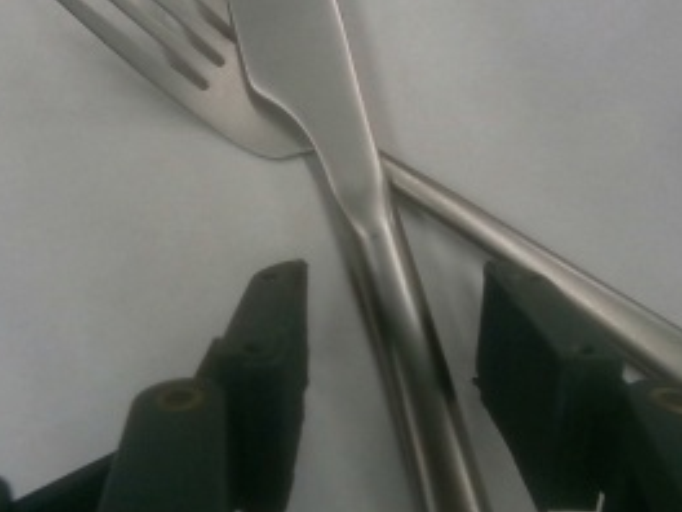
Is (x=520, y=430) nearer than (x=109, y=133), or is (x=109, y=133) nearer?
(x=520, y=430)

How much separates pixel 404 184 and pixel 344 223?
0.015m

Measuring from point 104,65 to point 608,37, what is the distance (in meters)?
0.106

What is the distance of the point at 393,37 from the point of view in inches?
4.67

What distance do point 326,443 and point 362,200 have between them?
5.1 cm

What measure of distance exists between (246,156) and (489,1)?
0.061 meters

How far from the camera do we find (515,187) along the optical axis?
11.6cm

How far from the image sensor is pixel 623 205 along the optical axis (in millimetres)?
116

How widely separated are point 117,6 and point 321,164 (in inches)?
2.20

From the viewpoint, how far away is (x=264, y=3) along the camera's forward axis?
0.117 meters

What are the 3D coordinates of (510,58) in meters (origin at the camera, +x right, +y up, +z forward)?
(0.035, 0.041, 0.118)

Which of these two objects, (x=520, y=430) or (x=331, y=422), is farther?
(x=331, y=422)

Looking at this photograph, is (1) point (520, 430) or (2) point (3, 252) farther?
(2) point (3, 252)

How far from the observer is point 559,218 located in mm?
116

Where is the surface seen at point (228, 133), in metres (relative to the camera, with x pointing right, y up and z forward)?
(-0.023, 0.026, 0.118)

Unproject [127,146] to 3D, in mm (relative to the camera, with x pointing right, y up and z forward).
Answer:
(-45, 23, 119)

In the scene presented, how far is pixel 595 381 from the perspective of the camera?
66 millimetres

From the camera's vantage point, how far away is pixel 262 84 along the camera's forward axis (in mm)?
115

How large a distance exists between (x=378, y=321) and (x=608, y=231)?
0.051 metres

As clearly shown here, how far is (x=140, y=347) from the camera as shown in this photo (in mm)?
117

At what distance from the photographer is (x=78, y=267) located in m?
0.118
